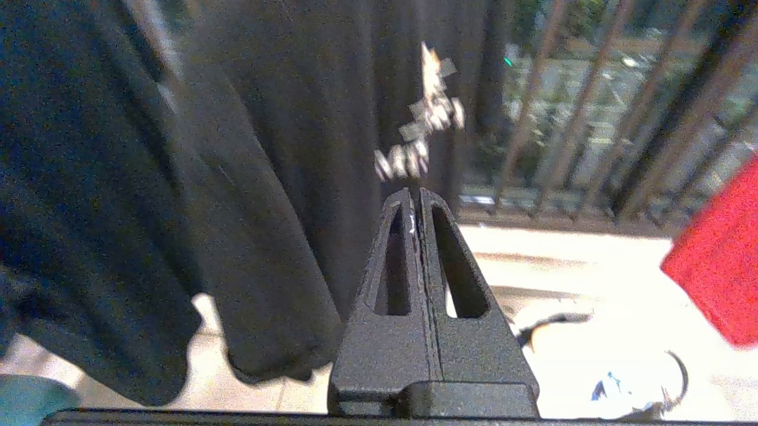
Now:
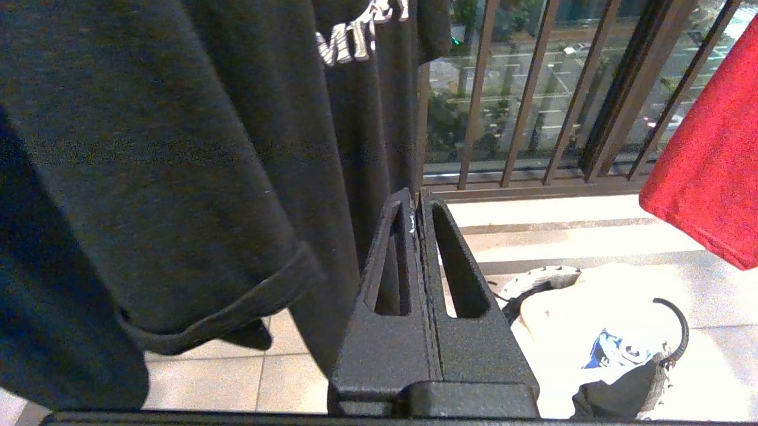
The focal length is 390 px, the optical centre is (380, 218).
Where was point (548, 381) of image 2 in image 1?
[548, 410]
